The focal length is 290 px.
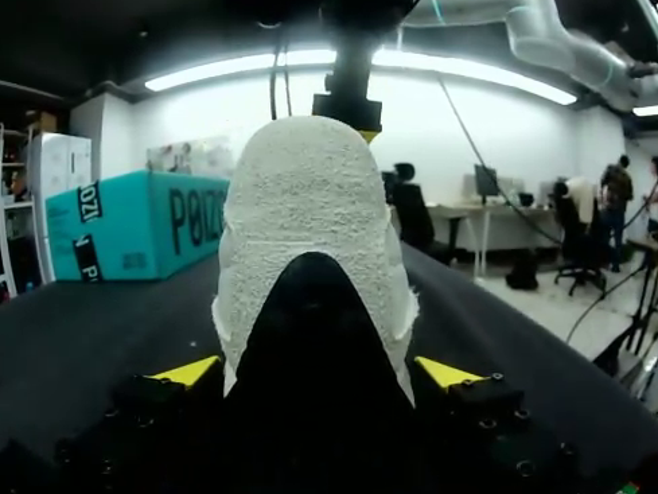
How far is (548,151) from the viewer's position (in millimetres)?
3122

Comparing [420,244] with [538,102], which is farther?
[538,102]

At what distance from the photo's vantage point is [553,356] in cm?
13.4

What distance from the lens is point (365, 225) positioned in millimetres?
91

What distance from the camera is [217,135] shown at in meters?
3.086

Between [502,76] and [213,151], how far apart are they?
3.720 metres

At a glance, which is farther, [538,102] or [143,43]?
[538,102]

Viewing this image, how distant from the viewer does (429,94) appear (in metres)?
3.059

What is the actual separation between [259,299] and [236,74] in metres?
3.826

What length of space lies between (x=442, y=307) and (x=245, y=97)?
3567 millimetres

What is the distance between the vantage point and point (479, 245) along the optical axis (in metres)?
3.177

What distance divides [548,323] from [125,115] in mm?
5126

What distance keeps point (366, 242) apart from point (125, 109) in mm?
4343

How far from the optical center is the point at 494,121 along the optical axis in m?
3.096

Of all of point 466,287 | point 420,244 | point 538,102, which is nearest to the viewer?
point 466,287

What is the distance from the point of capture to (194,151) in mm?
3081

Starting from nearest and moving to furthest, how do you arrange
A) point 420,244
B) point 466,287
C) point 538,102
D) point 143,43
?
1. point 466,287
2. point 420,244
3. point 143,43
4. point 538,102

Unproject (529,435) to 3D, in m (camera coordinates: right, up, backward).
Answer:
(0.051, -0.046, -0.046)

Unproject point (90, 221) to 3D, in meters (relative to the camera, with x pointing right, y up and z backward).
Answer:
(-0.370, 0.044, -0.327)

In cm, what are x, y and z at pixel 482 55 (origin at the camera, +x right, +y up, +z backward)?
(192.1, 238.1, -255.5)

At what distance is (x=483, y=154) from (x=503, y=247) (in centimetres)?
124.6

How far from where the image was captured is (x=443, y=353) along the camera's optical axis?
0.162 metres

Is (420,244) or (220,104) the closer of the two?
(420,244)
